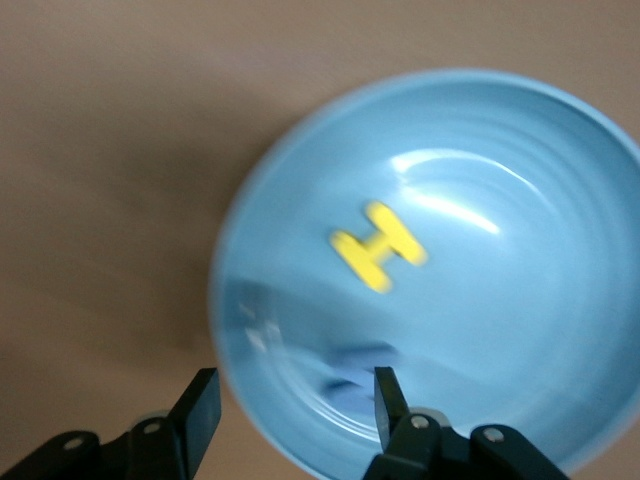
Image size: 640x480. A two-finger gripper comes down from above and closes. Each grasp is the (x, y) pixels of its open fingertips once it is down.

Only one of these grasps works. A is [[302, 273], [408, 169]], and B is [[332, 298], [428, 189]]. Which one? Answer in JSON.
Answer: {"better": "B", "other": "slips"}

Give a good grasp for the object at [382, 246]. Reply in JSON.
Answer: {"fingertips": [[340, 284], [418, 205]]}

